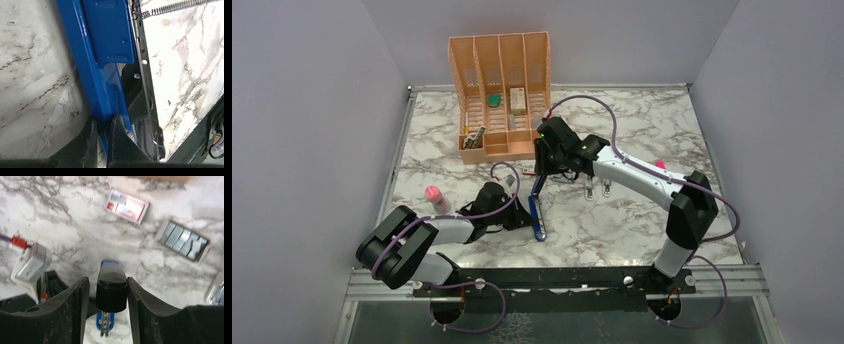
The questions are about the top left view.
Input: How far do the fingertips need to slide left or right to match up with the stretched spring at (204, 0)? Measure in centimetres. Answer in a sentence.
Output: The lateral shift required before the jaws line up with the stretched spring at (204, 0) is 10.0 cm right.
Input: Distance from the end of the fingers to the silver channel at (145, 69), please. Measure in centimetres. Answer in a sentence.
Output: The Euclidean distance from the gripper fingertips to the silver channel at (145, 69) is 4.3 cm.
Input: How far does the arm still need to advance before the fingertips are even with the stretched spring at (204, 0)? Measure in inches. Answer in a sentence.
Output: The stretched spring at (204, 0) lies ahead of the gripper tips, along the gripper axis, by 5.5 in.
